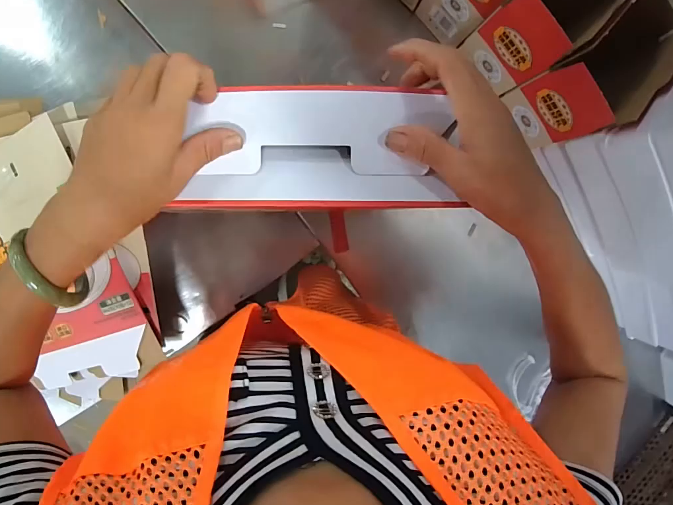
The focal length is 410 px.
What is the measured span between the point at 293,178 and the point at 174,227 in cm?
33.7

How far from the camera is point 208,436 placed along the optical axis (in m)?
0.21

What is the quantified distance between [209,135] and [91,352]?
0.40 meters

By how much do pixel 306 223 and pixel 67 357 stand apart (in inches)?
15.92

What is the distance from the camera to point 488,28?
1.393 feet

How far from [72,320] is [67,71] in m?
0.41

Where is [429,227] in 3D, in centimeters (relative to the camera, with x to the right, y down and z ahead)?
(14.5, -3.5, 61.3)

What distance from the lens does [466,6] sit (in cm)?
45.5

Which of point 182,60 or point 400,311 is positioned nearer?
point 182,60

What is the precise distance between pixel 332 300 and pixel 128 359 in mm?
286

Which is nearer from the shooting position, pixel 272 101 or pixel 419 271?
pixel 272 101

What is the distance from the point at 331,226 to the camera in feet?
1.94

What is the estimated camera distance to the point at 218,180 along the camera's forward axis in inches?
11.11

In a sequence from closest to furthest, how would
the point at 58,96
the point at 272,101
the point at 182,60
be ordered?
1. the point at 182,60
2. the point at 272,101
3. the point at 58,96

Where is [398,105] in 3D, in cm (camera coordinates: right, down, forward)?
(5.1, -10.7, 29.0)

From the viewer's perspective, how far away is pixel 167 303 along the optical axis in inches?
22.25

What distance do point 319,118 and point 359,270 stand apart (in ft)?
1.13

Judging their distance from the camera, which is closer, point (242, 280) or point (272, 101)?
point (272, 101)

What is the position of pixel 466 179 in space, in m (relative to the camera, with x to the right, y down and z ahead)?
(0.094, -0.047, 0.273)

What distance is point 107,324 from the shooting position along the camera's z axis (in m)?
0.47

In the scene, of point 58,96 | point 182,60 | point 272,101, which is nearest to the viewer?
point 182,60

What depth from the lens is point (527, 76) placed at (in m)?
0.43

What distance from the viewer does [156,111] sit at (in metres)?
0.22
